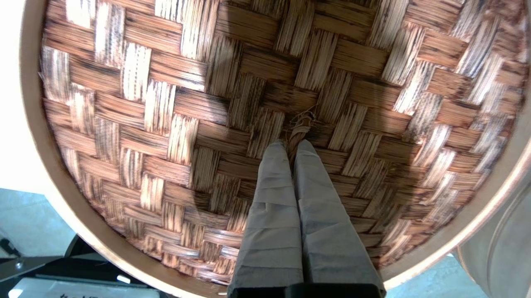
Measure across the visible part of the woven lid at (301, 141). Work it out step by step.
Actual size ≈ 24.9 cm
Edges: (56, 141), (505, 141)
Apparent size = 505 - 56 = 449 px
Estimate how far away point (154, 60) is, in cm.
12.3
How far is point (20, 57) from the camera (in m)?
0.120
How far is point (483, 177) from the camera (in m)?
0.157
